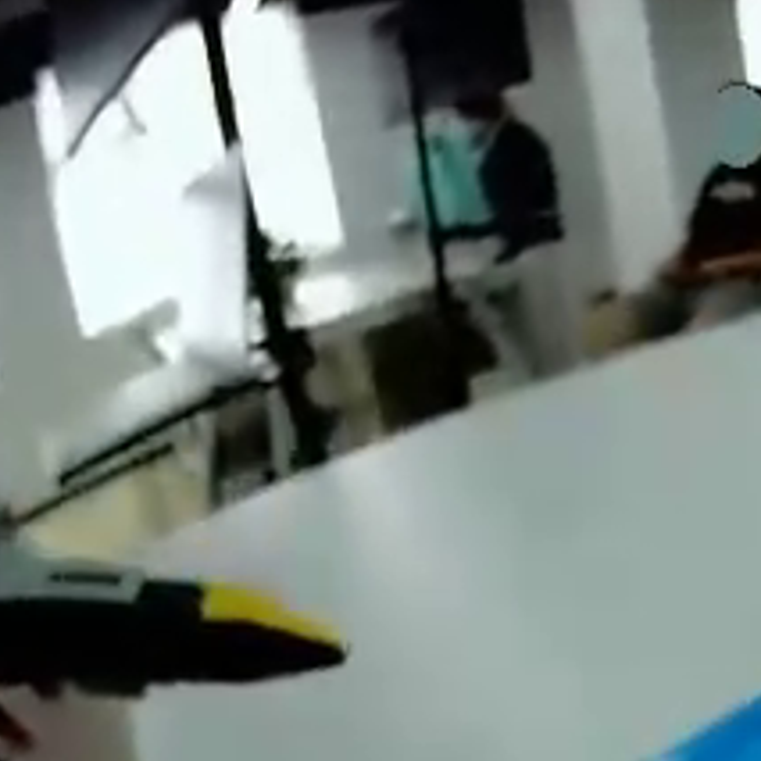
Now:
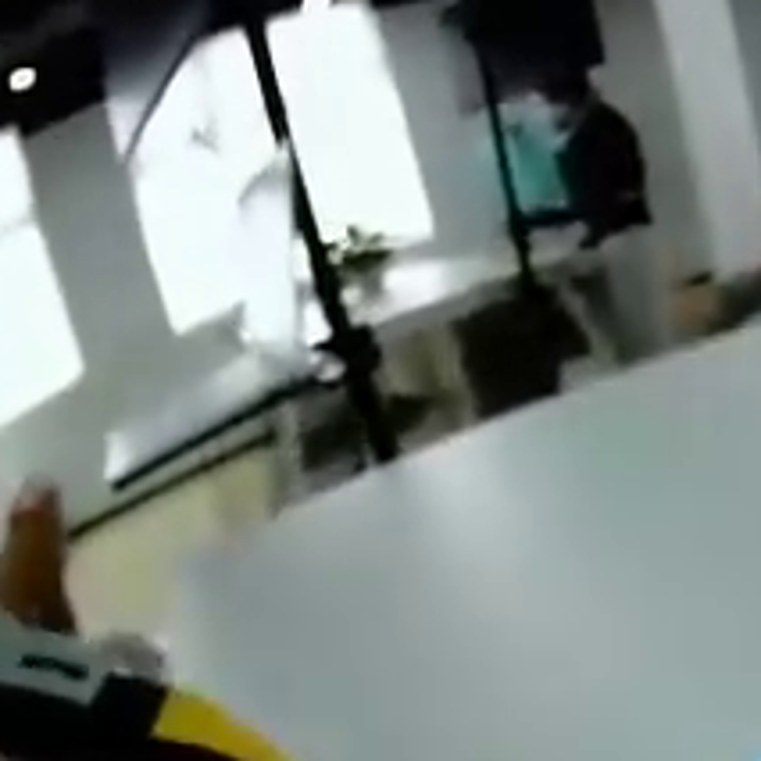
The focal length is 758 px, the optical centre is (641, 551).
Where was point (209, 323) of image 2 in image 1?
[121, 327]
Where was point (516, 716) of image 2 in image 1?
[491, 684]
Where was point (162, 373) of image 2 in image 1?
[72, 379]
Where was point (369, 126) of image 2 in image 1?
[287, 134]
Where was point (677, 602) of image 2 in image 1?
[631, 581]
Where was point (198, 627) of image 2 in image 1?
hidden
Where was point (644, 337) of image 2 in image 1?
[556, 351]
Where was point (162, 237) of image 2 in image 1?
[77, 240]
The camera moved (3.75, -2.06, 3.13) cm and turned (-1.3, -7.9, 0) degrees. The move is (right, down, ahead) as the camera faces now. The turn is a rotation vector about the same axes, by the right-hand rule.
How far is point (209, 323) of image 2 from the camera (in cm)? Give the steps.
Match in image 1: (121, 327)
Lens distortion: too large to triangulate
Depth by eye ≈ 339.2 cm
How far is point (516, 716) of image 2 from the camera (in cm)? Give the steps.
Match in image 1: (491, 684)
Lens distortion: small
Corrected for the turn = (491, 684) rotated by (1.3, 7.9, 0) degrees = (598, 664)
Disparity in x = 598 - 516 = 82 px
Pixels from centre = 598 - 641 = -43 px
Depth = (focal length · move right - pixels from centre · move ahead) / disparity = (758 · 3.75 - (-43) · 3.13) / 82 = (2842.5 - (-134.59)) / 82 = 2977.09 / 82 = 36.3 cm
